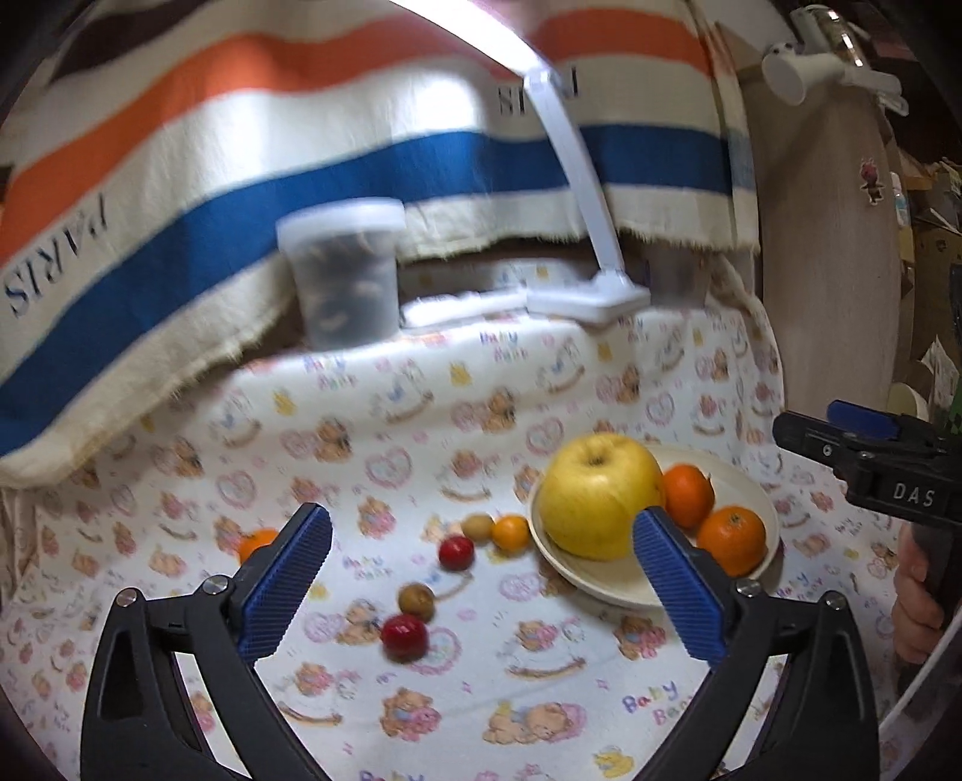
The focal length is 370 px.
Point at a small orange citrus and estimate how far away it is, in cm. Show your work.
Location: (510, 532)
Endpoints: (491, 537), (529, 532)
Span in the image = √((529 - 491)² + (537 - 532)²) = 38 px
Real span ≈ 2.7 cm
Distance = focal length · real span / span in the image = 370 · 2.7 / 38 = 26.3 cm
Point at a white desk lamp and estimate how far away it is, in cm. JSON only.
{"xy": [593, 298], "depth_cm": 28.9}
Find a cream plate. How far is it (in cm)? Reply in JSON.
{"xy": [749, 493], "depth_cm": 23.7}
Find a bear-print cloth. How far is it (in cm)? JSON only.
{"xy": [481, 691], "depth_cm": 14.7}
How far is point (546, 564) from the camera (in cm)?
23.6
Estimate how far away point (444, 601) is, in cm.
21.1
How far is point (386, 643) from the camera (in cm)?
16.6
